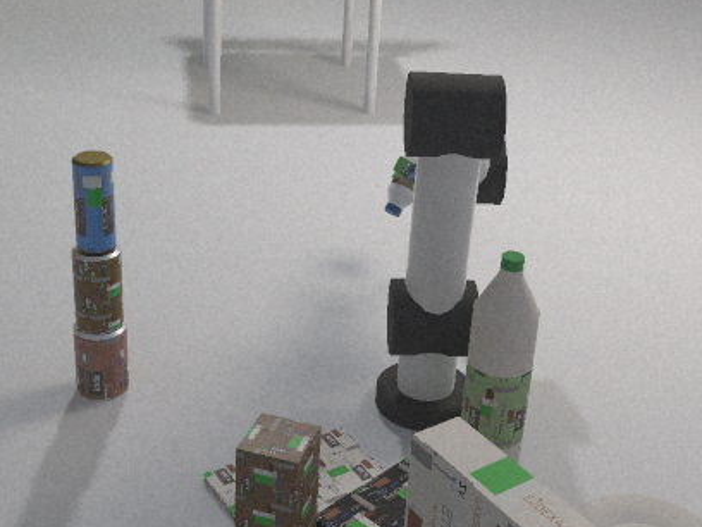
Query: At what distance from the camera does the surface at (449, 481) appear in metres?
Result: 1.09
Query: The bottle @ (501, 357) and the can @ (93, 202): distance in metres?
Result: 0.58
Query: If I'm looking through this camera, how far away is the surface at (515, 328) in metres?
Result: 1.43
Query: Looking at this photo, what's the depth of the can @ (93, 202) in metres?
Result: 1.50
